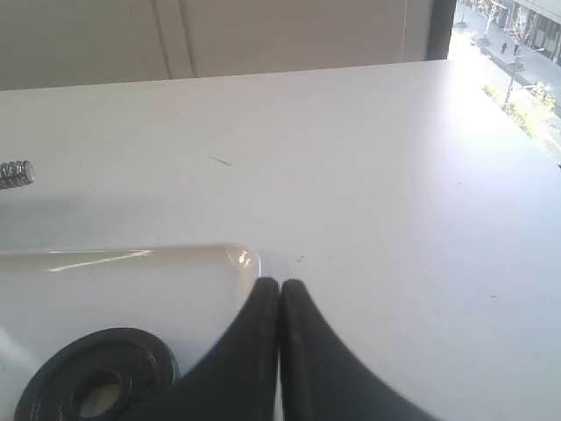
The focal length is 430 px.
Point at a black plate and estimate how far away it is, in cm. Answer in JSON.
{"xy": [92, 380], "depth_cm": 27.2}
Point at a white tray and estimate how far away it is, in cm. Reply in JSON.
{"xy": [131, 263], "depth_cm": 37.3}
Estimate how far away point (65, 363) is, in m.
0.276
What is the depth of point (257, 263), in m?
0.355
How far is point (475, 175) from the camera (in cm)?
42.9
